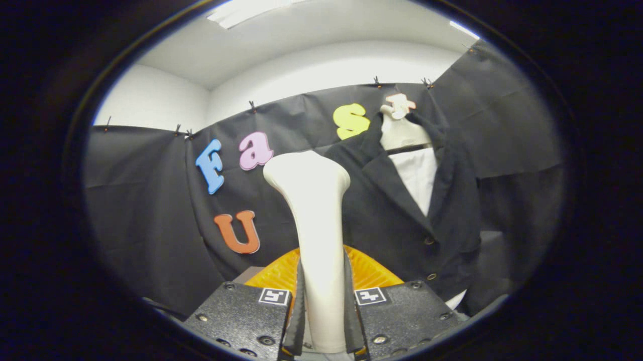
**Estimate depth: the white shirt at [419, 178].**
30.7 cm

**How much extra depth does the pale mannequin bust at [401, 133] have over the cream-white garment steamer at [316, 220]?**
22.3 cm

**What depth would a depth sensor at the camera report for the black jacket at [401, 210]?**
28.1 cm

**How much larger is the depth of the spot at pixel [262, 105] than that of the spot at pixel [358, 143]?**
43.2 cm

